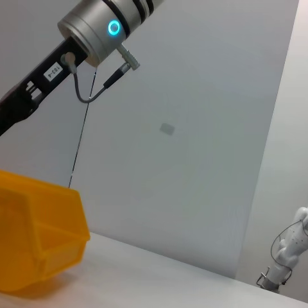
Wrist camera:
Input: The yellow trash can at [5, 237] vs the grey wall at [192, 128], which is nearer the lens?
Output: The yellow trash can at [5, 237] and the grey wall at [192, 128] differ in depth, and the closer of them is the yellow trash can.
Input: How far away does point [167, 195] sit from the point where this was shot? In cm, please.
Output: The z-distance from the camera to point [167, 195] is 84.0 centimetres.
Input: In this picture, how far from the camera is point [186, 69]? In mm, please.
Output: The camera sees point [186, 69] at a depth of 842 millimetres.
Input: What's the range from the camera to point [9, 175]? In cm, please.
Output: The z-distance from the camera to point [9, 175] is 58.9 centimetres.
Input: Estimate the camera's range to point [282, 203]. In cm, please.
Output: Point [282, 203] sits 245.0 centimetres from the camera.
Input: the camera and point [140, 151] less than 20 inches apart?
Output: No.
